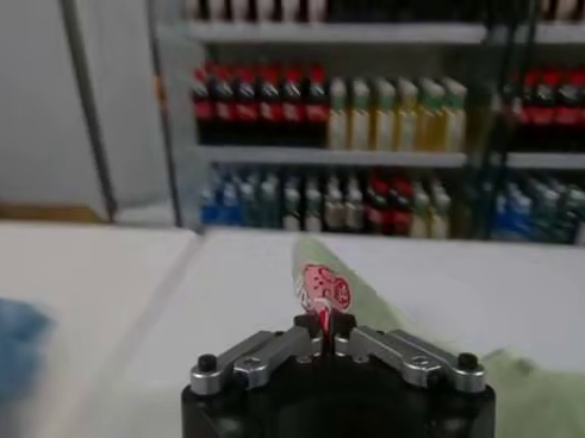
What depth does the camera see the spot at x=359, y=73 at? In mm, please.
1410mm

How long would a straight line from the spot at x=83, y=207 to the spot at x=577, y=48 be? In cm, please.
227.5cm

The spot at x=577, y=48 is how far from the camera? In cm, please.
130.8cm

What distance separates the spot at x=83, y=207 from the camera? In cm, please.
209.7cm

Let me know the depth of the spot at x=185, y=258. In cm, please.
53.9cm

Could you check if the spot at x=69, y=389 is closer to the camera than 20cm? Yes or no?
no

